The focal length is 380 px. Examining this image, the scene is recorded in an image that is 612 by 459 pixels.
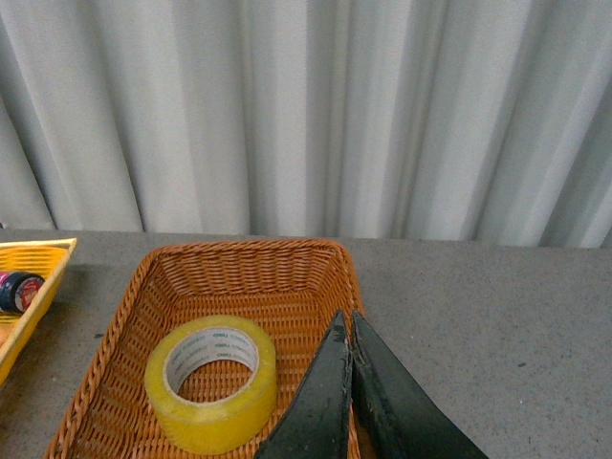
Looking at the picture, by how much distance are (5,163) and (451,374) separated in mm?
654

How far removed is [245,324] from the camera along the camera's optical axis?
36.6cm

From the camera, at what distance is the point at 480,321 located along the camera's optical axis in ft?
1.54

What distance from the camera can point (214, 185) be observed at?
0.56 metres

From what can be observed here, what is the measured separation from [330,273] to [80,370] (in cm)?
29.2

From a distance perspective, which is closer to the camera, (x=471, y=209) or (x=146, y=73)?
(x=146, y=73)

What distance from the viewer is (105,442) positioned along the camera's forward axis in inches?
11.91

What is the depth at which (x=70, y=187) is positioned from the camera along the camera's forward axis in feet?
1.85

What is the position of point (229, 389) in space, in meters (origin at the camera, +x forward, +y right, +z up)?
(0.370, -0.075, -0.152)

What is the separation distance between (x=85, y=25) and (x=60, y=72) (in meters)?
0.06

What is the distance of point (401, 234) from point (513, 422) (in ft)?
1.15

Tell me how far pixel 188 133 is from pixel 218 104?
56mm

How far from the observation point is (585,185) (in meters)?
0.58

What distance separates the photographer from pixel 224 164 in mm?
546

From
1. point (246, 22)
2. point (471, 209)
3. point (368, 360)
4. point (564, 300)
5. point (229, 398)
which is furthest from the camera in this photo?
point (471, 209)

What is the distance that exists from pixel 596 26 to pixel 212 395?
599 mm

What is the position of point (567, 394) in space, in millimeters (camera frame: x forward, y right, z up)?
(384, 266, -163)

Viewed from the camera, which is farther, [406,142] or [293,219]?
[293,219]

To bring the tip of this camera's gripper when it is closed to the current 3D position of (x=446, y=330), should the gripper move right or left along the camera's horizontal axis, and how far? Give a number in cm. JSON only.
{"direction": "right", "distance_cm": 16.0}

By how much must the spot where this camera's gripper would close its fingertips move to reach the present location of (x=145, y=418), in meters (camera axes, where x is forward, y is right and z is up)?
(0.242, -0.154, -0.145)

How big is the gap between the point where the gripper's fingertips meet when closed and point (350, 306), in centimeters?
29.6

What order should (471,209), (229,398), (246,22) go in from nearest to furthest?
(229,398), (246,22), (471,209)

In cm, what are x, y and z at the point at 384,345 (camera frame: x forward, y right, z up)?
(8.2, 1.7, -2.4)

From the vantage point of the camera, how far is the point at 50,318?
18.10 inches

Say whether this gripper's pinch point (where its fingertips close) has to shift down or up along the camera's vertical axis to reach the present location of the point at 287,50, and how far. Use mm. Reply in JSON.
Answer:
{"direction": "up", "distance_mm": 250}

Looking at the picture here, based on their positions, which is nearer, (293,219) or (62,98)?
(62,98)

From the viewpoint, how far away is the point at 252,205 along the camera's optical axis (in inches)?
24.36
